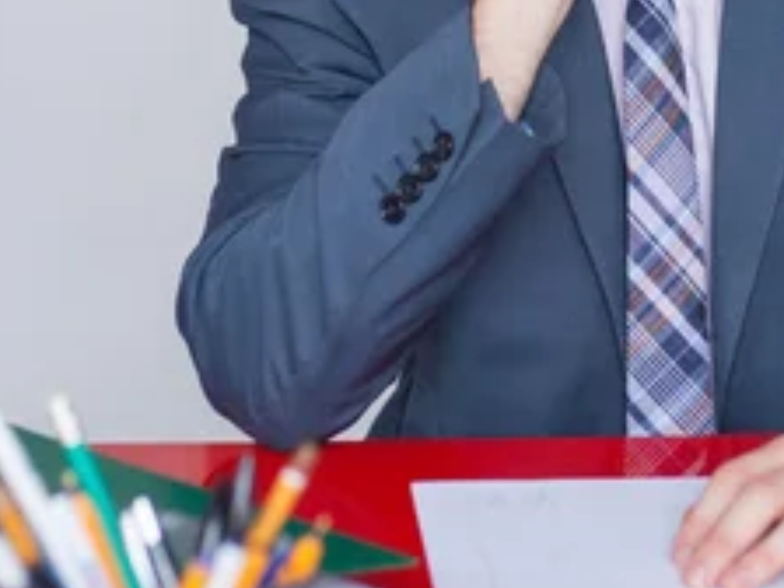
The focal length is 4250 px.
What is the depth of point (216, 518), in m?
1.71
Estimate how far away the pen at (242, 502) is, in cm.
168.5
